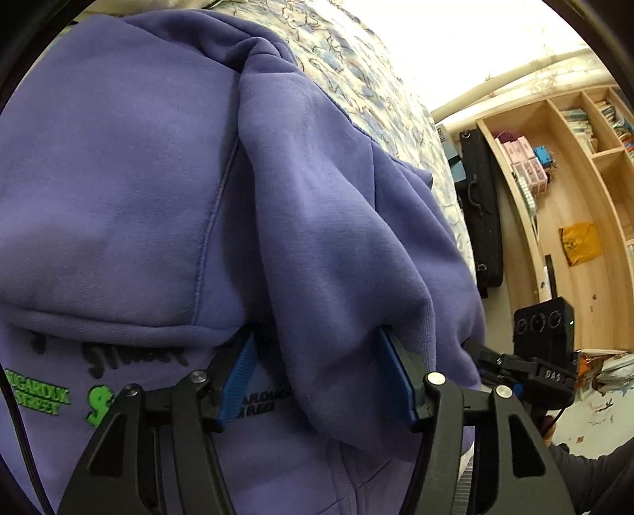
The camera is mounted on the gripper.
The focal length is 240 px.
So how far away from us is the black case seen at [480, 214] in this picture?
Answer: Looks like 32.7 inches.
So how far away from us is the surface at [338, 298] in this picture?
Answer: Looks like 3.8 inches.
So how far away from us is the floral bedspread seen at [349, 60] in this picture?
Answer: Looks like 11.0 inches.
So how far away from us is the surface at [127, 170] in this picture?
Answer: Looks like 2.6 inches.
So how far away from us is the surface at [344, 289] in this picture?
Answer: Looks like 3.8 inches.
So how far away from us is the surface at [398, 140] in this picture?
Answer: Looks like 12.1 inches.
